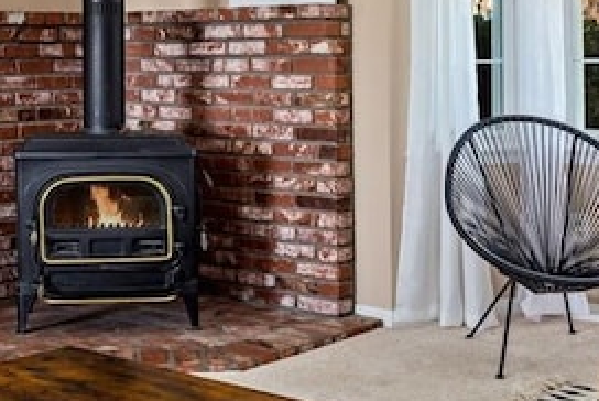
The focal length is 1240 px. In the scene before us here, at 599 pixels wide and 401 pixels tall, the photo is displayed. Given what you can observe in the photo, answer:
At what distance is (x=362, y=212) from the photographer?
16.7 feet

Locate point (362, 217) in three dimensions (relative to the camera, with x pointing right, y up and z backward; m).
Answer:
(0.25, -0.06, -5.10)

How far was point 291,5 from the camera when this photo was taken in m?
5.08

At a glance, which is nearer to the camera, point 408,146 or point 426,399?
point 426,399

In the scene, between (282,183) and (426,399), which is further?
(282,183)

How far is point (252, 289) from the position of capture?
210 inches

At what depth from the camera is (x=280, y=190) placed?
17.1 feet

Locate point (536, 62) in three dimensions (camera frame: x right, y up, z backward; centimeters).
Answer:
(94, 56, -509)

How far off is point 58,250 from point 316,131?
117 centimetres

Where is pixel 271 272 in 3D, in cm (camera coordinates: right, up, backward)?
(-12, -30, -527)

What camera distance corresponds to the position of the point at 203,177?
546 cm

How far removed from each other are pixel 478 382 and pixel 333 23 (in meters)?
1.59

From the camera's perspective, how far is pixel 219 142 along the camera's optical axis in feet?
17.7

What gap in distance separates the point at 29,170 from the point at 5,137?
2.59 ft

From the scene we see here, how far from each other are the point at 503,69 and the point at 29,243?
211 centimetres

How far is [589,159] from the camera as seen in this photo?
4.86 m

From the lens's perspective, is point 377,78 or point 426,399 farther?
point 377,78

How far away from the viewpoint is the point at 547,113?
5068 mm

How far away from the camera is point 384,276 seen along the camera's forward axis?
508 centimetres

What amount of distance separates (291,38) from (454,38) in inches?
25.9

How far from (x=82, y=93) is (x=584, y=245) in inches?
88.5
